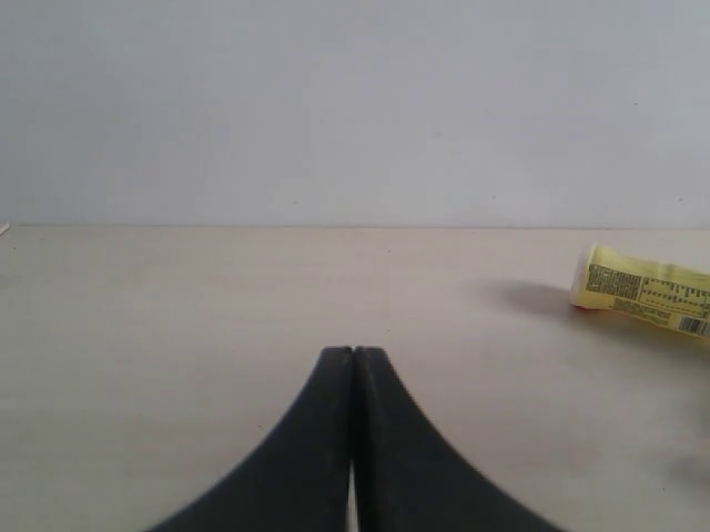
- viewer distance to the point at column 92, row 134 (cm): 64.9
- depth of the point at column 276, row 33 (cm): 59.9
- the point at column 124, row 463/the point at column 477, row 289 farther from lens: point at column 477, row 289
- the point at column 500, row 384 z-depth (cm): 44.2
- the point at column 468, row 448 to the point at column 500, row 384 straight line (cm): 7.9
- the point at column 17, row 38 depth from viewpoint (cm): 59.2
